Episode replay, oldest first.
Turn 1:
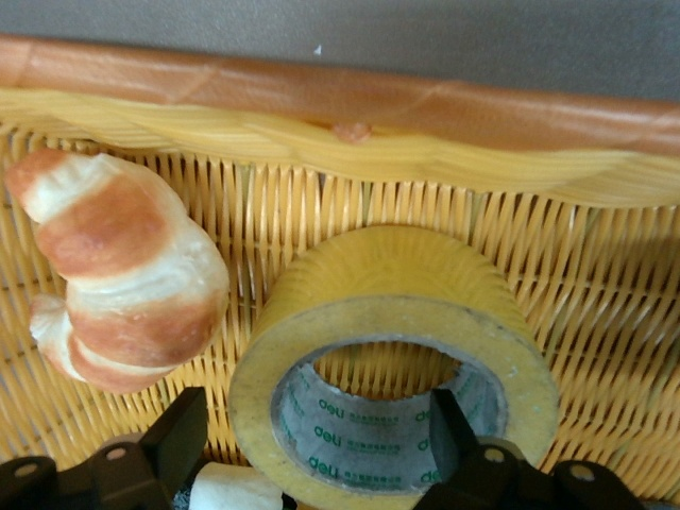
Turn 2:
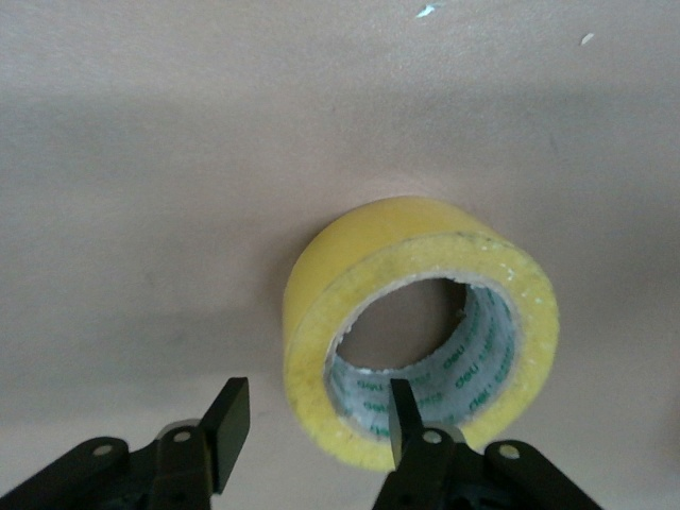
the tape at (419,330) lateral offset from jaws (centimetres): right by 4.9
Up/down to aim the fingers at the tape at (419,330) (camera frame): up
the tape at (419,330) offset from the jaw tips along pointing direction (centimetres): 4.7
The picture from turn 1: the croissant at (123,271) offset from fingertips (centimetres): left by 5.8, then up by 6.2, then back by 3.2
